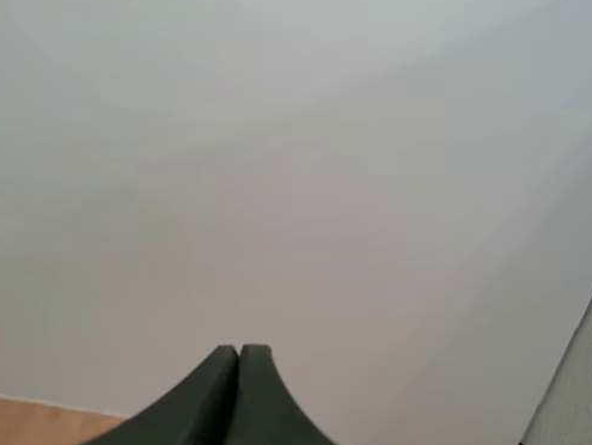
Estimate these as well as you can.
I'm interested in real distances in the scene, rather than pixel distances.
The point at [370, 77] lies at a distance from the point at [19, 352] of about 426 millimetres.
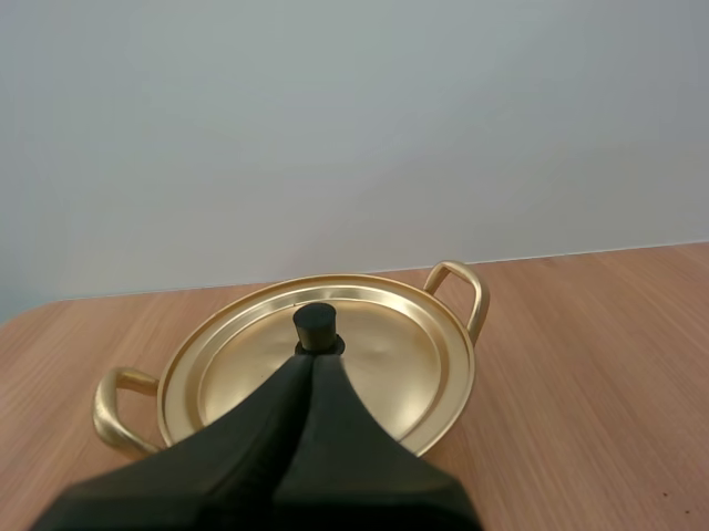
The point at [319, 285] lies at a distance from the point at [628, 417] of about 214 millimetres.
